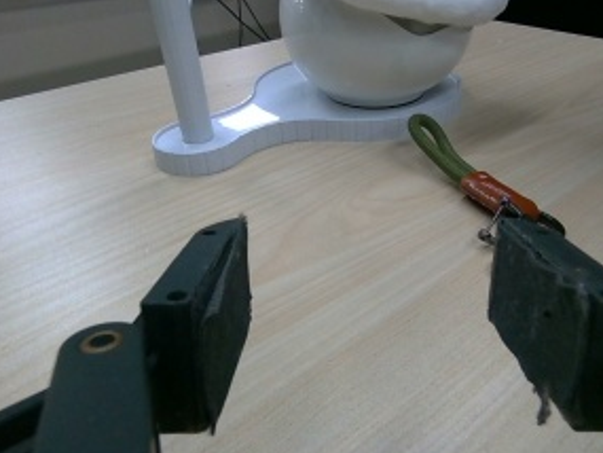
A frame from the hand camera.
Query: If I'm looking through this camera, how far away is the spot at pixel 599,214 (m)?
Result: I'd say 0.225m.
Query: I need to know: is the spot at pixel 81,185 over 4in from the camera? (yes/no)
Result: Yes.
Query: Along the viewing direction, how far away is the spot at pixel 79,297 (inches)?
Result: Looks like 7.9in.
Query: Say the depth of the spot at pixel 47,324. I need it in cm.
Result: I'd estimate 18.8cm.
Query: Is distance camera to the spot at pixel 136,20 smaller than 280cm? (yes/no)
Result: Yes.
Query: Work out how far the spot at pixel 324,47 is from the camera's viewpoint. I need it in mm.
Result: I'd say 281mm.
